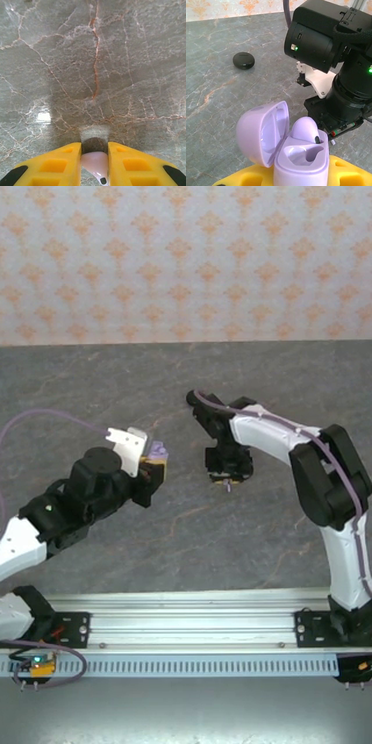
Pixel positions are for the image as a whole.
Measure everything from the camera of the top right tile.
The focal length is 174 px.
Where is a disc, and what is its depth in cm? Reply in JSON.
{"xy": [243, 61], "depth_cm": 39.4}
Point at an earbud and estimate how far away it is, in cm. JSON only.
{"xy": [305, 128], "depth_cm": 7.9}
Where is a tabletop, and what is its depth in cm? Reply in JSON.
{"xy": [201, 97], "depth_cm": 33.5}
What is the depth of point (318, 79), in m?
0.277
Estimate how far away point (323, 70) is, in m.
0.201
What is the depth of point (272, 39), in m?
0.494
